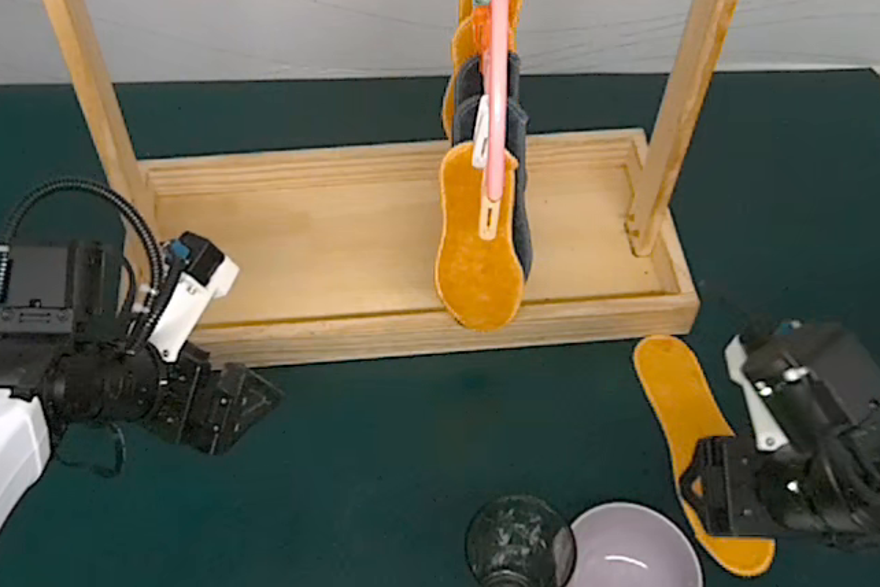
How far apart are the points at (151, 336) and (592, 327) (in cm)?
44.6
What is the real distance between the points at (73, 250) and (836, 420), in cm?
49.6
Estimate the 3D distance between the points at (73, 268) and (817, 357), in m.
0.477
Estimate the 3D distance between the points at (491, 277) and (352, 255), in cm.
24.6
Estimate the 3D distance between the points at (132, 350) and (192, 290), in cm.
6.2
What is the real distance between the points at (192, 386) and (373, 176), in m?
0.428
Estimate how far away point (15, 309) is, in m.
0.662
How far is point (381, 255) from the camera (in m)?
1.116
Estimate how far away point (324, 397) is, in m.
0.968
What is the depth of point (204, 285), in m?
0.761
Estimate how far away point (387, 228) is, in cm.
114.1
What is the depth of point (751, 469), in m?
0.674
